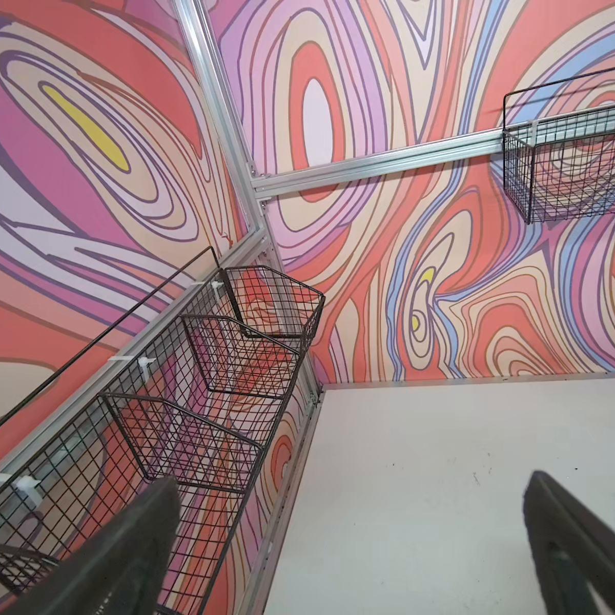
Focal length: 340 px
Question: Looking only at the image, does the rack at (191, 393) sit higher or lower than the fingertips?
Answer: higher

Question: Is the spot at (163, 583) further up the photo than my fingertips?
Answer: no

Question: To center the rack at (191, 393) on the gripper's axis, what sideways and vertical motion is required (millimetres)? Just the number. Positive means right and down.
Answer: [-204, 227]

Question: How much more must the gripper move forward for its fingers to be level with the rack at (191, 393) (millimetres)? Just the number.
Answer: 302

